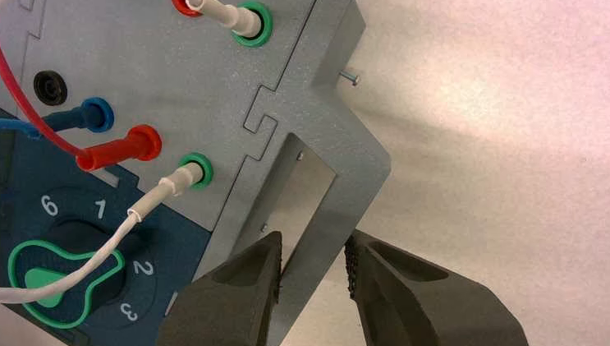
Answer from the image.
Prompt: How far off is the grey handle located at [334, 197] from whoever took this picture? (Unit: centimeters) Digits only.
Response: 11.6

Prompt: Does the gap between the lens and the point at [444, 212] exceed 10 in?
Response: no

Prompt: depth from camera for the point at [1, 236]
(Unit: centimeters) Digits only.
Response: 16.4

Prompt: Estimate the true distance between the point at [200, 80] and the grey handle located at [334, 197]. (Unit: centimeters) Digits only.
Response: 6.0

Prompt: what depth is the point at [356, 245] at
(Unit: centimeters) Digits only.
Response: 12.0

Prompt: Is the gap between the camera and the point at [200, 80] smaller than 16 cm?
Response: yes

